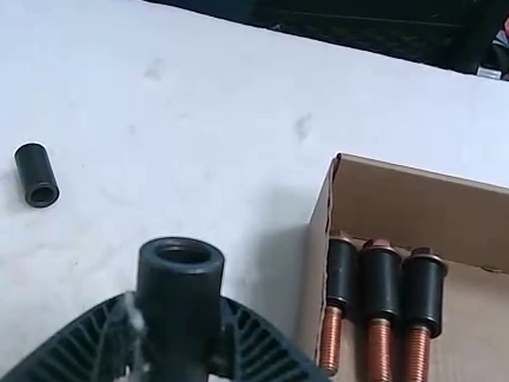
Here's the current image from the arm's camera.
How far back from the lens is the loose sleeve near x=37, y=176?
272mm.
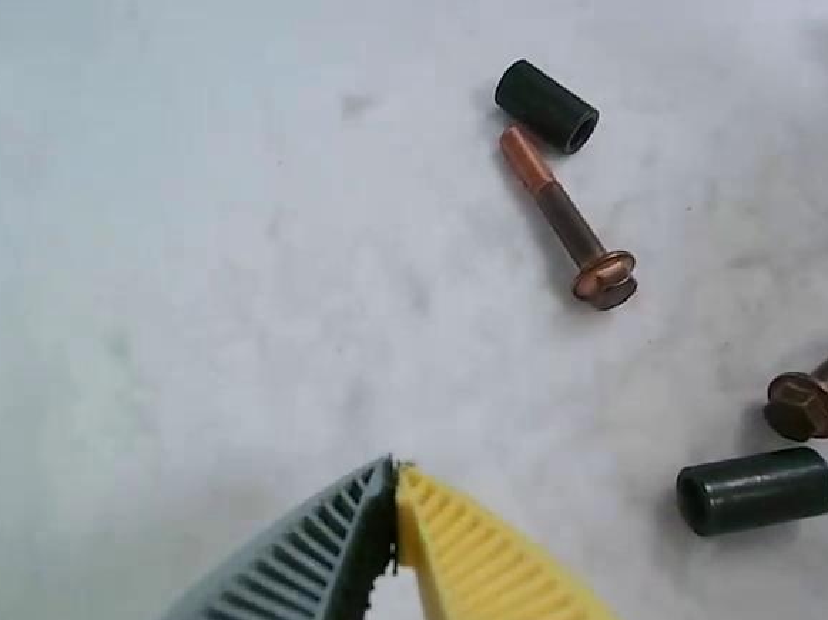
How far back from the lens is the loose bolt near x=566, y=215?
221mm.
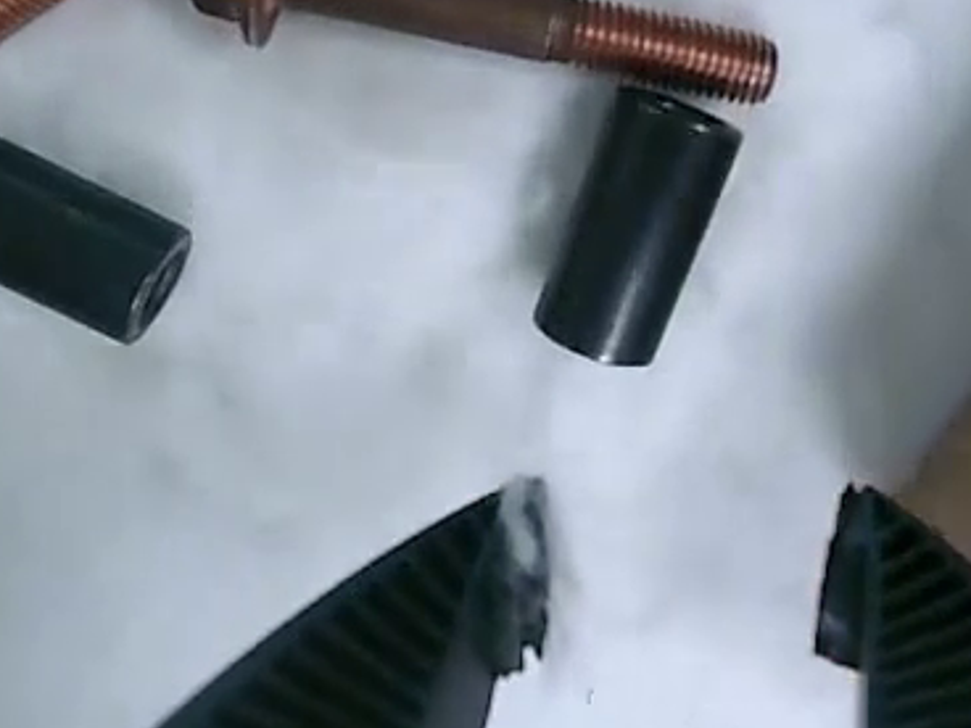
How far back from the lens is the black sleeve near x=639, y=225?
152mm.
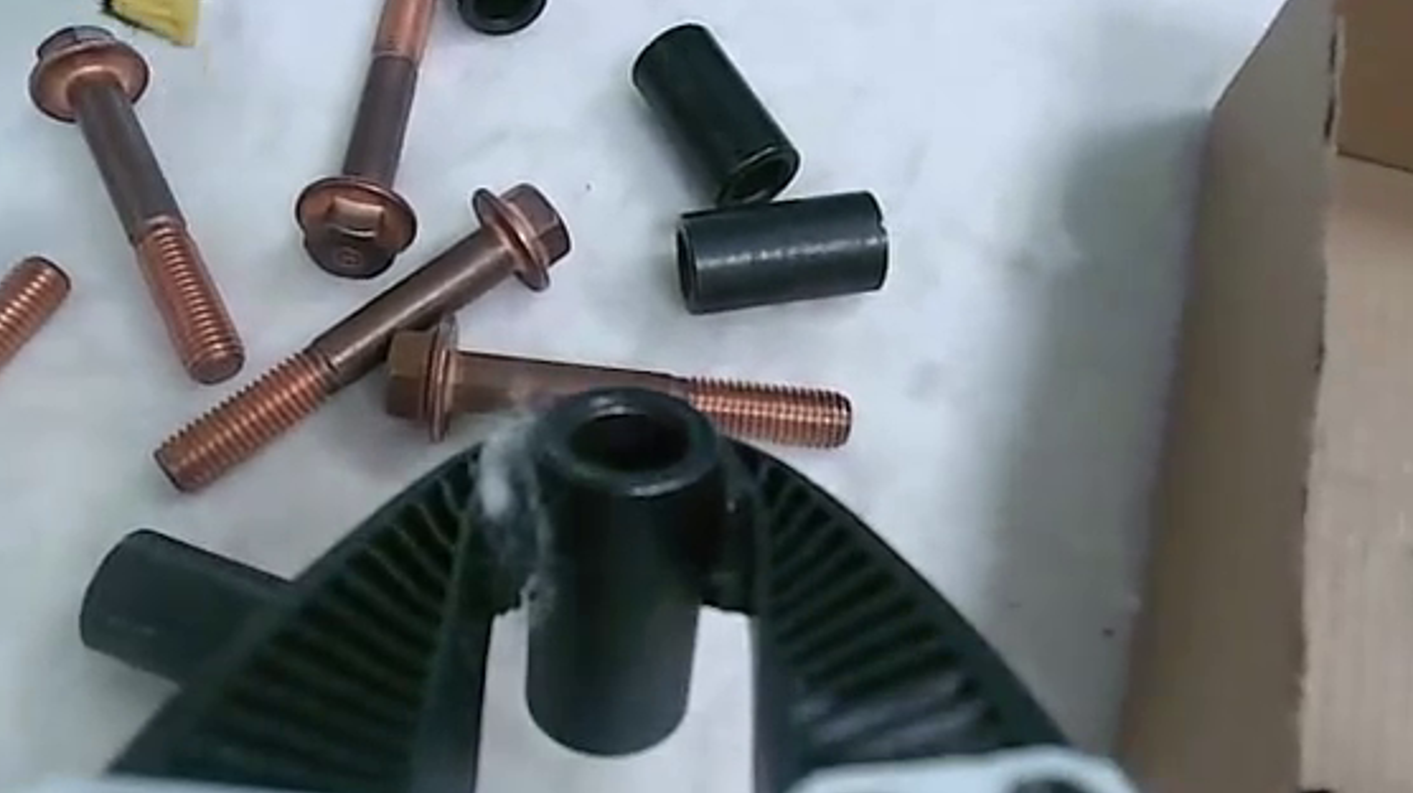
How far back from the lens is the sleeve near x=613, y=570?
118mm.
